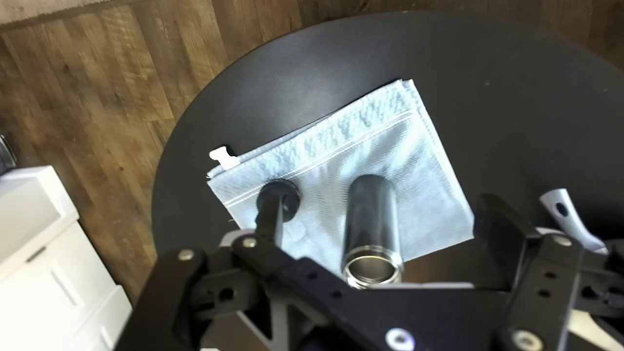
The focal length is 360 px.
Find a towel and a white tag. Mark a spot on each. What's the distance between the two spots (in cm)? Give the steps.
Towel: at (376, 138), depth ≈ 58.2 cm
White tag: at (228, 161), depth ≈ 64.0 cm
Difference across the image ≈ 25.7 cm
Depth difference = 64.0 − 58.2 = 5.8 cm
Straight-line distance = √(difference across the image² + depth difference²) = √(25.7² + 5.8²) = 26.3 cm
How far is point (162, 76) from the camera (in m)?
1.355
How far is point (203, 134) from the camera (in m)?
0.636
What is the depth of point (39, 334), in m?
1.466
